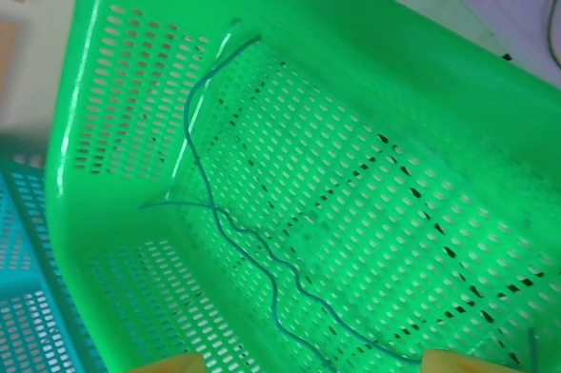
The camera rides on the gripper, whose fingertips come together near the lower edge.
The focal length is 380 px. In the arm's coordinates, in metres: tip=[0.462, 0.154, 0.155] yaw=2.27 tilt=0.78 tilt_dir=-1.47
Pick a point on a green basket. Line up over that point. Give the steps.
Green basket: pixel (429, 181)
Going straight down, the gripper lands at: (473, 283)
Gap right in the image ≈ -0.023 m
Gap up in the image ≈ 0.055 m
Image right, in the arm's axes = (cos(yaw), sin(yaw)) = (cos(2.27), sin(2.27)) = (-0.644, 0.765)
Image up, in the arm's axes = (-sin(yaw), cos(yaw)) = (-0.765, -0.644)
Move = gap right × image right + gap up × image up = -0.023 × (-0.644, 0.765) + 0.055 × (-0.765, -0.644) = (-0.027, -0.053) m
New position = tip + move = (0.462, 0.154) + (-0.027, -0.053) = (0.435, 0.101) m
Length of the move = √((-0.027)² + (-0.053)²) = 0.059 m
Lined up already (within 0.02 m)? 0.059 ≥ 0.02, so no
